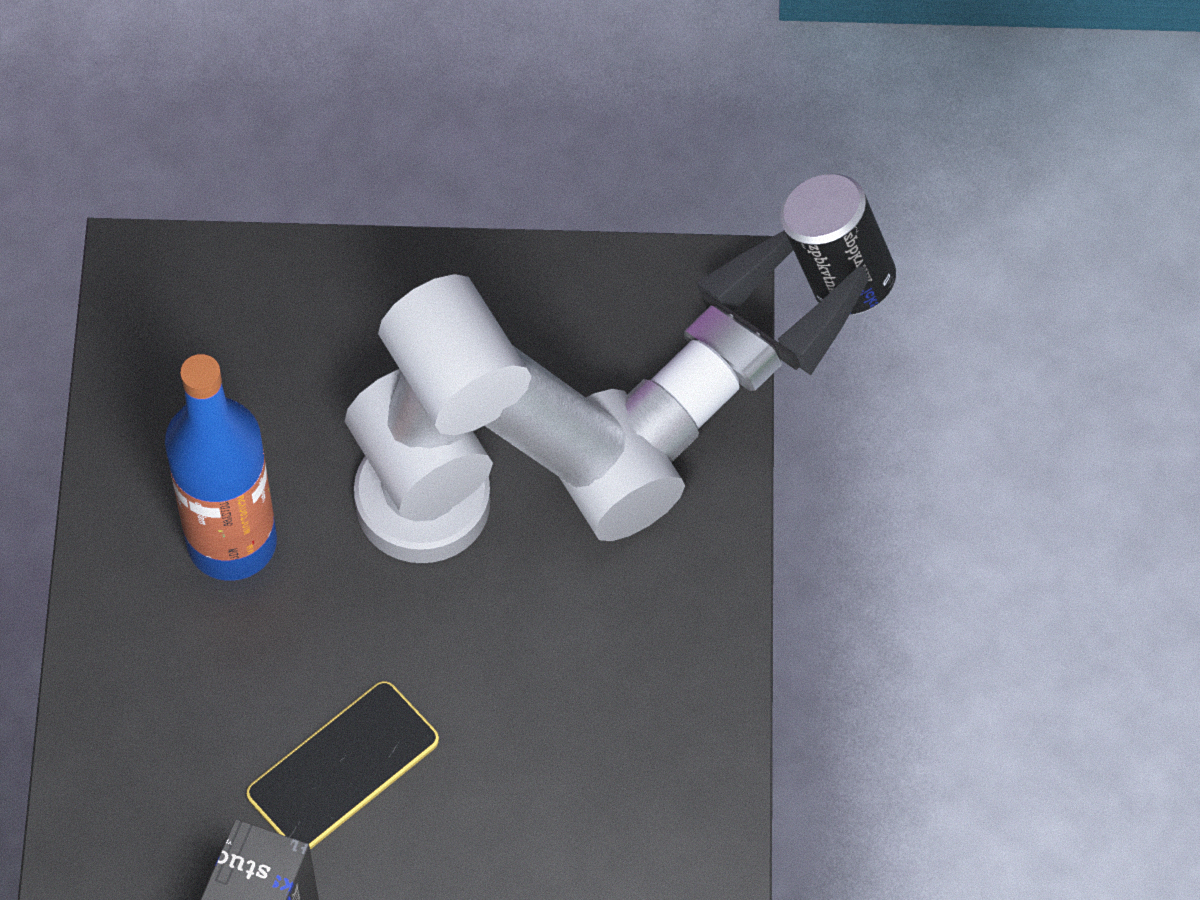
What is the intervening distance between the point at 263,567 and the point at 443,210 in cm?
103.9

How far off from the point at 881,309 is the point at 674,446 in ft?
3.228

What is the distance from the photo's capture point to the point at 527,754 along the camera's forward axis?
9.836 feet

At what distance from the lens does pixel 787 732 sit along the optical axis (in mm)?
3765

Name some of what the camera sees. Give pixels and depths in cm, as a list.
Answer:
- phone (343, 765): 298.3 cm
- can (837, 238): 305.3 cm

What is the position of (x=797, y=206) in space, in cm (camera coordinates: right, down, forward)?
(16.6, -20.4, 308.1)

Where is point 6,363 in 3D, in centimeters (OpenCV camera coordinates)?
(-63.8, -9.3, 394.8)

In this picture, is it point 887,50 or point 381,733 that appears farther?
point 887,50

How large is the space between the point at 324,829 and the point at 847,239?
0.652 m

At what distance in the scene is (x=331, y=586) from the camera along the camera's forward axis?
3064mm

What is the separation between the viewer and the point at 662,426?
9.965 feet

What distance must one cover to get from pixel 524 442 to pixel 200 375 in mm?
289

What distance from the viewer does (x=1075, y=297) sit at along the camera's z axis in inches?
157.39

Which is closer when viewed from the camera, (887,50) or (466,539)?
(466,539)

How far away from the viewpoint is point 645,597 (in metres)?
3.062

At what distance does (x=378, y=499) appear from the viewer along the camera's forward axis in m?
3.062

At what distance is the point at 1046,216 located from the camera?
404.3cm

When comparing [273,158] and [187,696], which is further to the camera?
[273,158]
